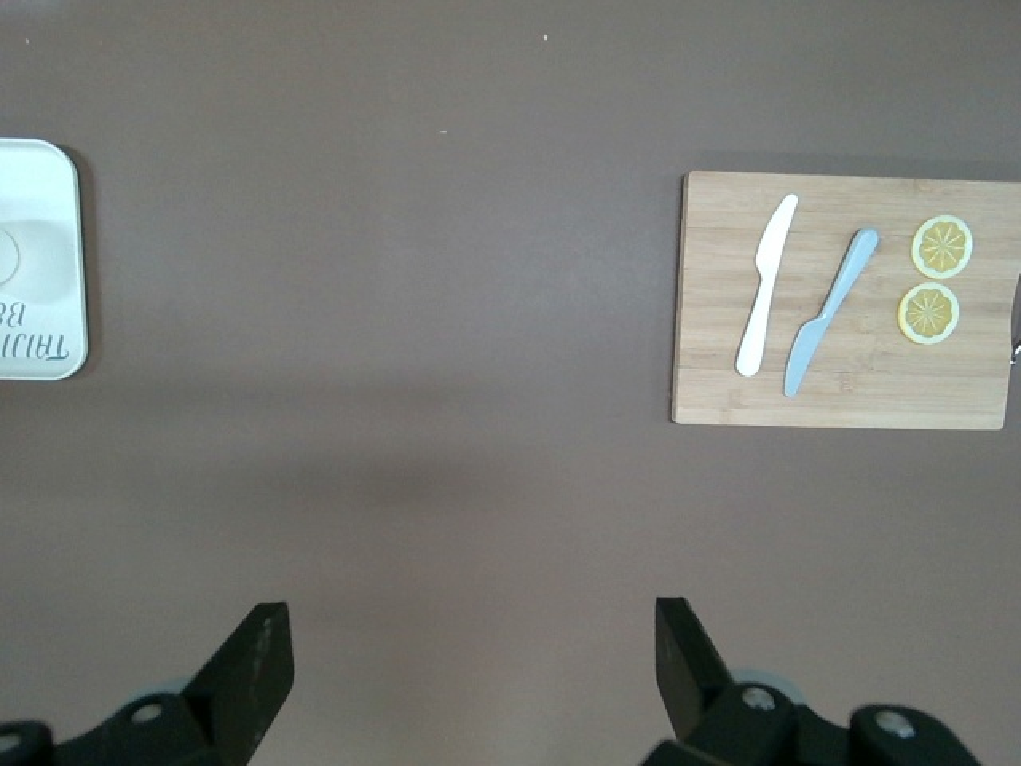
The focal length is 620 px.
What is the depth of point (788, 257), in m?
0.580
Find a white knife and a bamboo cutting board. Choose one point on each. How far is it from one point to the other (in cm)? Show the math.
White knife: pixel (766, 288), depth: about 58.0 cm
Bamboo cutting board: pixel (844, 305), depth: about 58.6 cm
Difference across the image: about 7.9 cm
Depth difference = 58.6 - 58.0 = 0.6 cm
Distance = sqrt(difference across the image^2 + depth difference^2) = sqrt(7.9^2 + 0.6^2) = 7.9 cm
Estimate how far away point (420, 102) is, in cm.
56.9
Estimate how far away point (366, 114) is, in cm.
57.0
